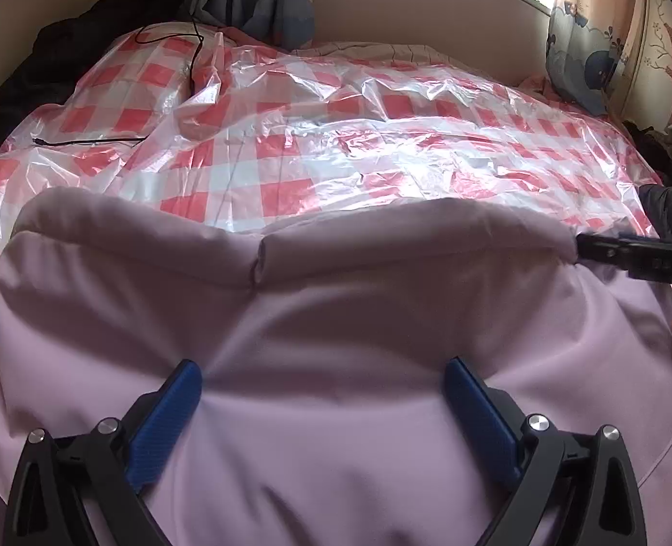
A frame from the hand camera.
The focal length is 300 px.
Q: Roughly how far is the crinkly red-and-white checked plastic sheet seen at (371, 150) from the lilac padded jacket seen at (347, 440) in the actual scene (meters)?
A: around 0.354 m
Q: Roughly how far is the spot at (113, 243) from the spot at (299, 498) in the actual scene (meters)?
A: around 0.139 m
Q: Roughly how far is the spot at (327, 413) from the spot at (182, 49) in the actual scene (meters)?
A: around 0.647 m
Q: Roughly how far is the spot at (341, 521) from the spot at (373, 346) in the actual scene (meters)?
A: around 0.072 m
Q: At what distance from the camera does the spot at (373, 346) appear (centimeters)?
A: around 12.1 cm
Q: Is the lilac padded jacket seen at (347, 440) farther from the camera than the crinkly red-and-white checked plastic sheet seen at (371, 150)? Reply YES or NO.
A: NO
